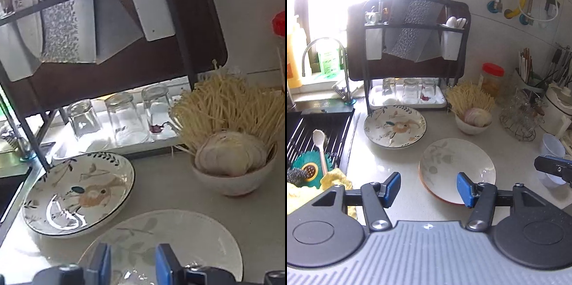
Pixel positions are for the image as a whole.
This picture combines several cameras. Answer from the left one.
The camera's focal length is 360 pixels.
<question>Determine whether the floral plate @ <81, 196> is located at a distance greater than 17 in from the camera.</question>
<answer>Yes.</answer>
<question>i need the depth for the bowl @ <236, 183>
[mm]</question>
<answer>420 mm.</answer>
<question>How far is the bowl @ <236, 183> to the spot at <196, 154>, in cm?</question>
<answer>6.0 cm.</answer>
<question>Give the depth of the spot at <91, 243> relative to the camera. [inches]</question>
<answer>18.8 in.</answer>
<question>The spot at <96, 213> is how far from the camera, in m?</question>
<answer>0.514 m.</answer>
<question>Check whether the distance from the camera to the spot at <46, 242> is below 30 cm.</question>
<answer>No.</answer>
